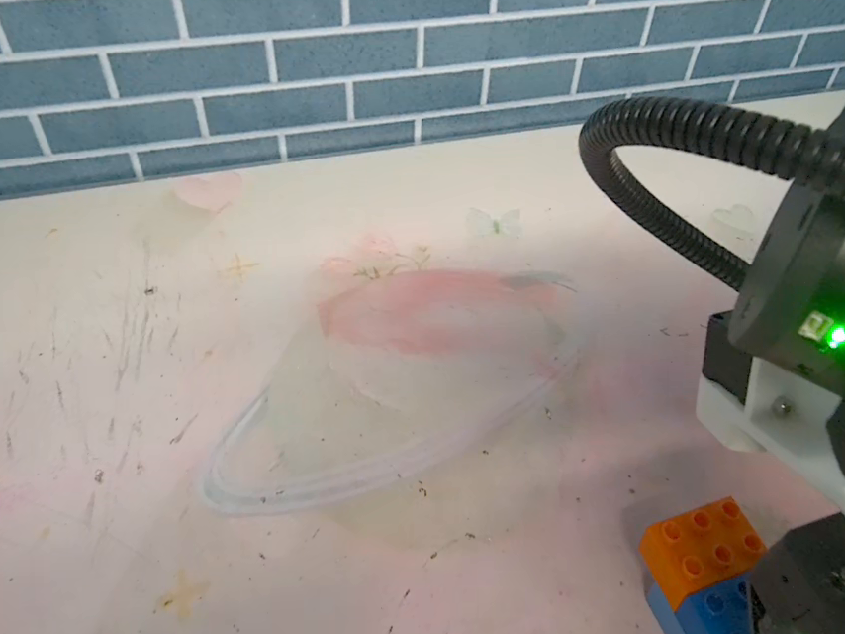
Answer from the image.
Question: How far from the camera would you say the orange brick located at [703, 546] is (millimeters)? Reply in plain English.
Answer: The camera is separated from the orange brick located at [703, 546] by 298 millimeters.

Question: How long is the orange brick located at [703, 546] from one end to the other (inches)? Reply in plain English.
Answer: Along its longest axis, the orange brick located at [703, 546] measures 2.0 inches.

